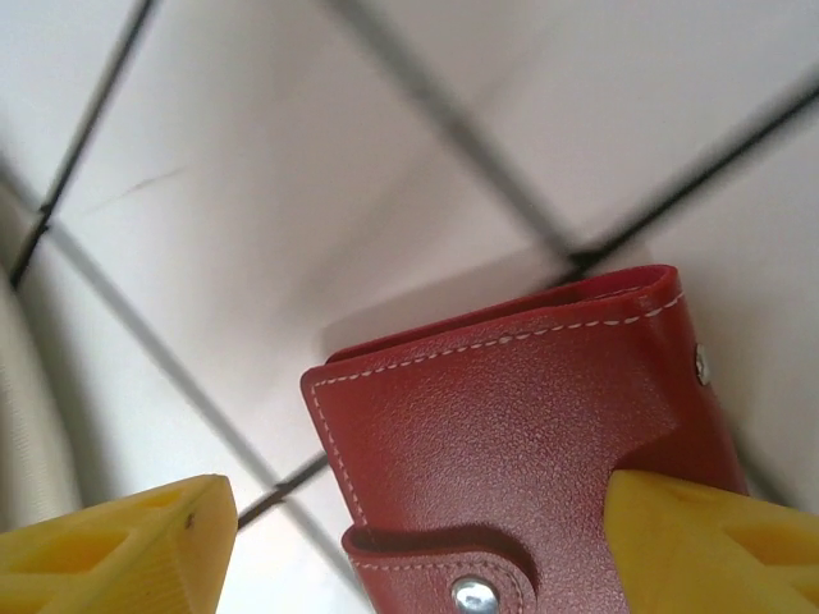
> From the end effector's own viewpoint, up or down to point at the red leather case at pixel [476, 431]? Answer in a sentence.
The gripper, to aim squarely at the red leather case at pixel [476, 431], must move in the image up.
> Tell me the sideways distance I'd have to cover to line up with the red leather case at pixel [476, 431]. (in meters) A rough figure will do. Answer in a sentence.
Measured left/right from the fingertips, the red leather case at pixel [476, 431] sits 0.01 metres right.
